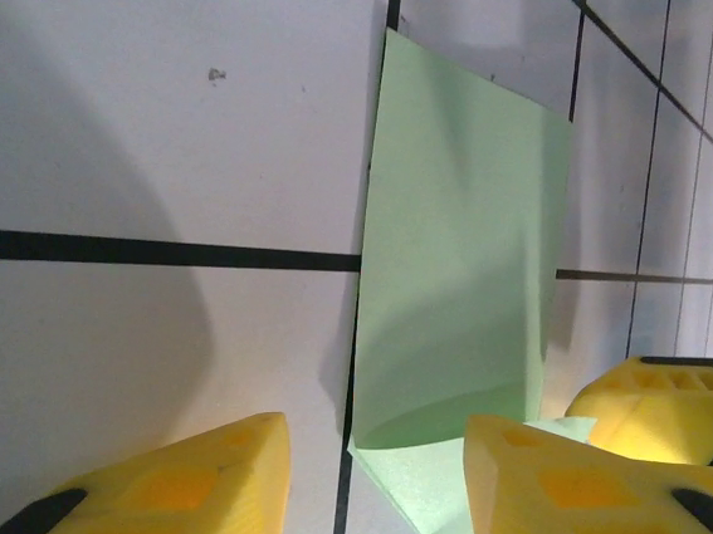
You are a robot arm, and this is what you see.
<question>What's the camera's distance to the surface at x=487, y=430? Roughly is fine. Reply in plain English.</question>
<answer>Along the camera's viewing axis, the surface at x=487, y=430 is 8 cm out.</answer>
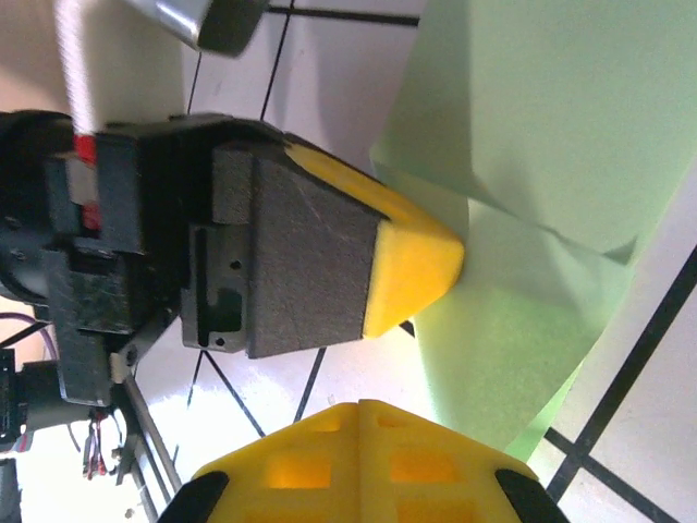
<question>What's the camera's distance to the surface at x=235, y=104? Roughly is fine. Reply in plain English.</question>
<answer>Along the camera's viewing axis, the surface at x=235, y=104 is 25 cm out.</answer>
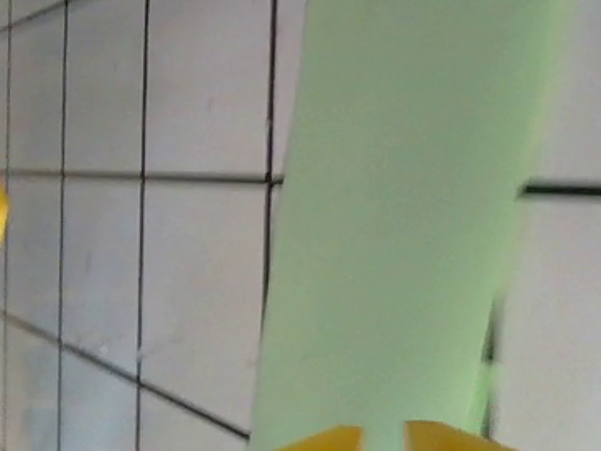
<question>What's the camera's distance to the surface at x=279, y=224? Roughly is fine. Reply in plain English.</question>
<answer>Along the camera's viewing axis, the surface at x=279, y=224 is 24 cm out.</answer>
